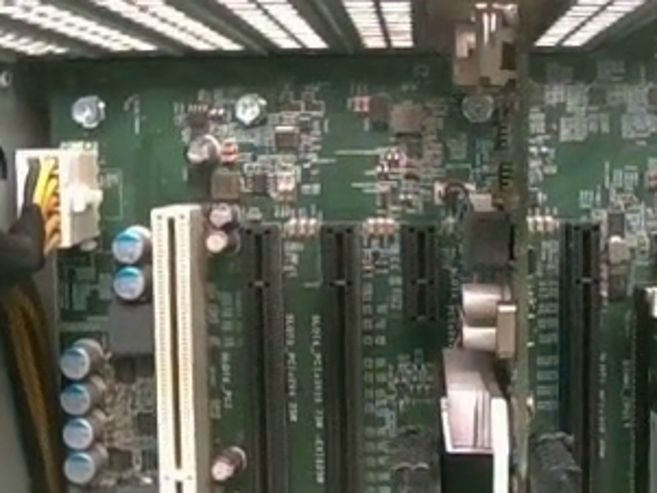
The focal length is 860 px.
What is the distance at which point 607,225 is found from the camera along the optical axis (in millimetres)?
217

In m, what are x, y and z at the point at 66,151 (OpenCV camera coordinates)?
(-0.062, -0.023, 0.213)

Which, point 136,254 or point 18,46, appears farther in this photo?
point 136,254

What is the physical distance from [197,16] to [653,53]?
0.392ft

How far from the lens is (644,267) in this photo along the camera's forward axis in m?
0.217

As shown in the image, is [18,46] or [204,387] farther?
[204,387]

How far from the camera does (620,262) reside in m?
0.217

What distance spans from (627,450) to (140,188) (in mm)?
145

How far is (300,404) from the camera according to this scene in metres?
0.230

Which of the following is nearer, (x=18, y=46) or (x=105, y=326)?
(x=18, y=46)

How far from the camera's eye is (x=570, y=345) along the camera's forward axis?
21.7 centimetres

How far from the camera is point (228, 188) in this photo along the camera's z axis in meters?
0.226

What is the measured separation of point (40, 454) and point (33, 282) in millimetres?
48

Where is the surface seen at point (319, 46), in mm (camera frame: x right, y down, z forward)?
(-2, -48, 208)

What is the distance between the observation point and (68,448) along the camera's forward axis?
0.237 metres

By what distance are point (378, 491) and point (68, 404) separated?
0.083 metres

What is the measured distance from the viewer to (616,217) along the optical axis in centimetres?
21.7

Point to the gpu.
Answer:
(476, 474)
